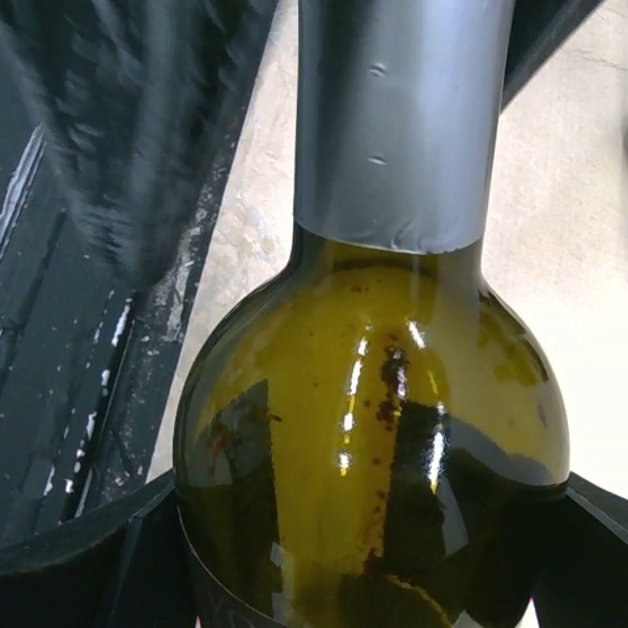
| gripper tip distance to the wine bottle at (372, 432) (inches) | 2.8 |
